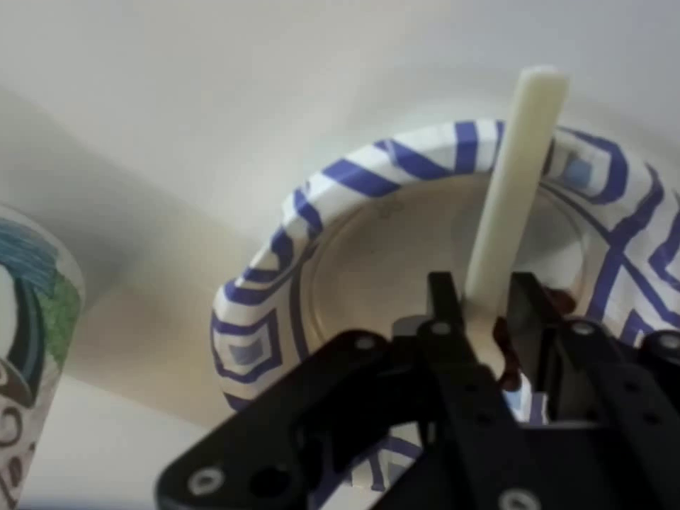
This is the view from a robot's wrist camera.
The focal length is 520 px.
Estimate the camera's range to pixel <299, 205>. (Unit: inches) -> About 5.0 in.
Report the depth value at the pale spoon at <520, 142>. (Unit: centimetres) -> About 12.0 cm.
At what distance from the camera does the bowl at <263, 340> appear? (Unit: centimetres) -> About 15.7 cm.
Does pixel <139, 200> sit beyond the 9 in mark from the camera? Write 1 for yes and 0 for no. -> 0
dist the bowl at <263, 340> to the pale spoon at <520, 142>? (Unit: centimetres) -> About 9.1 cm.
